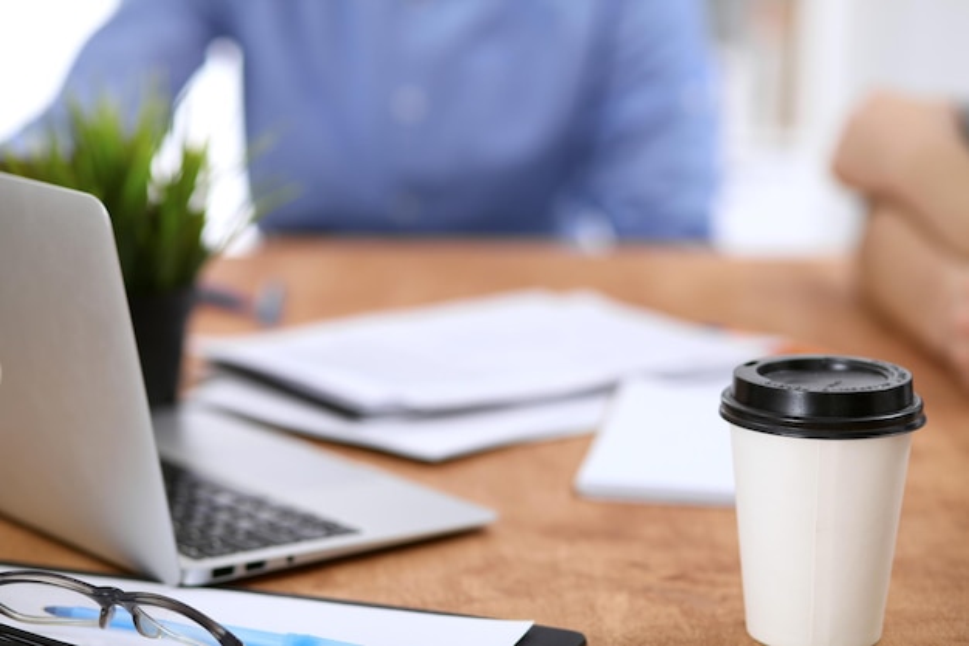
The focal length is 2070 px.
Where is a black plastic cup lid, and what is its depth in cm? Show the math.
Position in the image: (822, 397)
Edge pixels: (723, 394), (921, 402)
Apparent size = √((921 - 723)² + (402 - 394)²) = 198 px
Physical size ≈ 8.0 cm
Distance = focal length · physical size / apparent size = 2070 · 8.0 / 198 = 83.6 cm
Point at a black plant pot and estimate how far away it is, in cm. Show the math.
Position in the image: (161, 341)
Edge pixels: (160, 406), (161, 295)
Apparent size = √((161 - 160)² + (406 - 295)²) = 111 px
Physical size ≈ 6.3 cm
Distance = focal length · physical size / apparent size = 2070 · 6.3 / 111 = 117.5 cm
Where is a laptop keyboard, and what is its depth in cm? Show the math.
Position in the image: (234, 518)
Edge pixels: (169, 505), (355, 532)
Apparent size = √((355 - 169)² + (532 - 505)²) = 188 px
Physical size ≈ 9.1 cm
Distance = focal length · physical size / apparent size = 2070 · 9.1 / 188 = 100.2 cm
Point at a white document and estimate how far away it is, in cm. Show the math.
Position in the image: (480, 350)
Edge pixels: (211, 360), (754, 346)
Apparent size = √((754 - 211)² + (360 - 346)²) = 543 px
Physical size ≈ 33.9 cm
Distance = focal length · physical size / apparent size = 2070 · 33.9 / 543 = 129.2 cm
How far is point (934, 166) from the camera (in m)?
1.293
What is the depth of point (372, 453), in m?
1.144
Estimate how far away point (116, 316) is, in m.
0.876
